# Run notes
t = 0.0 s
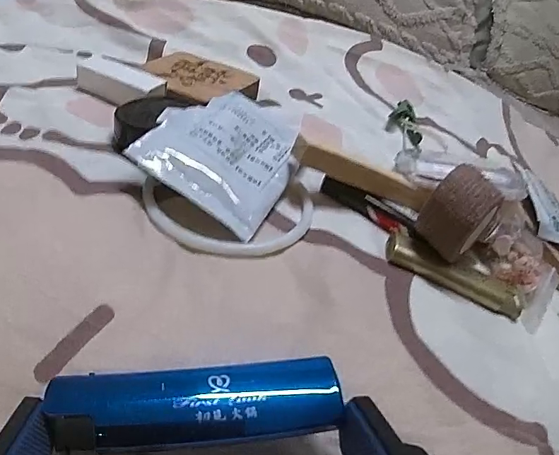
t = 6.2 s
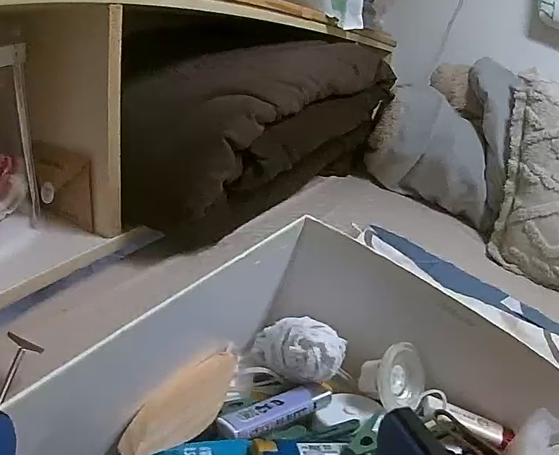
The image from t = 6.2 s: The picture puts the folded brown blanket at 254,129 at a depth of 47 centimetres.
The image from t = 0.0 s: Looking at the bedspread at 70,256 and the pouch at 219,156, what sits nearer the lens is the bedspread.
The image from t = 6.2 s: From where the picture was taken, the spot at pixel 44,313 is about 35 centimetres away.
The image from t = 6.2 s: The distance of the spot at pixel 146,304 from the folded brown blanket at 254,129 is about 22 centimetres.
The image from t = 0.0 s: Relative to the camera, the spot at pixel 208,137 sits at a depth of 20 centimetres.
